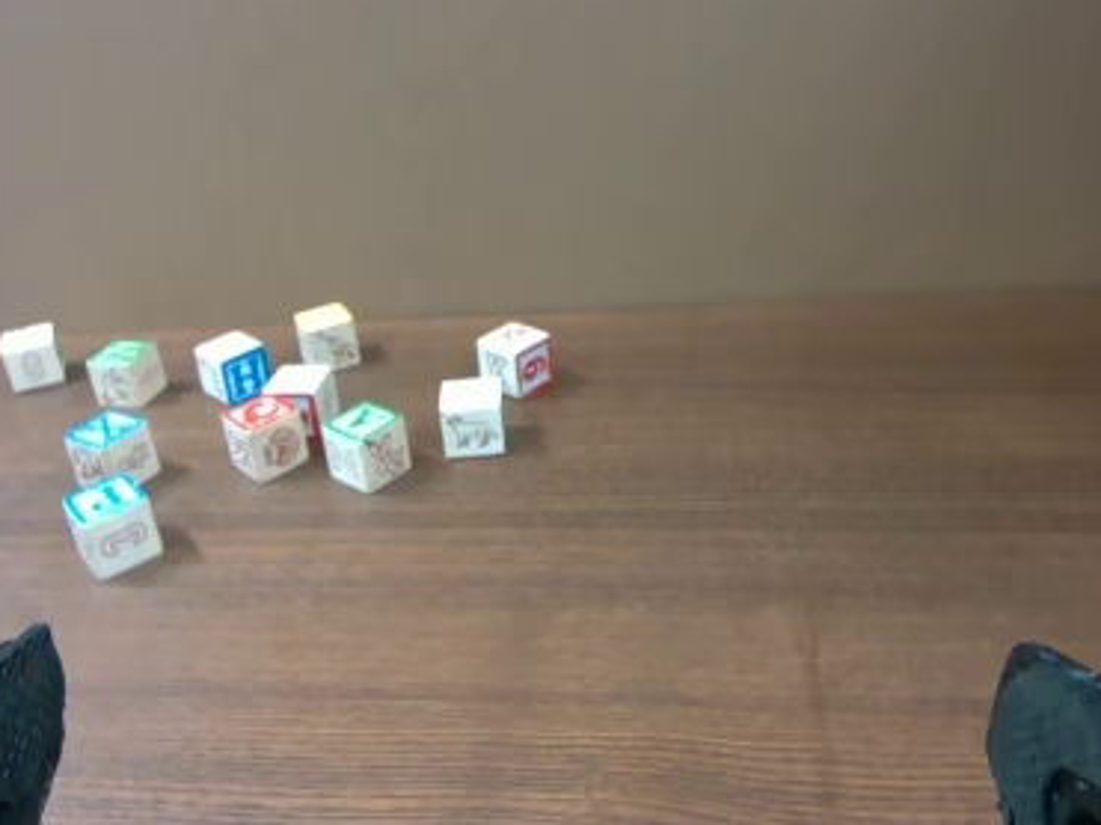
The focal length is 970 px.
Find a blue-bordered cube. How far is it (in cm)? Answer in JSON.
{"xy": [111, 443], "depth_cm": 46.5}
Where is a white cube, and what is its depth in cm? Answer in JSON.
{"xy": [111, 514], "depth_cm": 41.0}
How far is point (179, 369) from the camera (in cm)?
59.9
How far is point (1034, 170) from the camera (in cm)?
57.2
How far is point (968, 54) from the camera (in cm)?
54.6
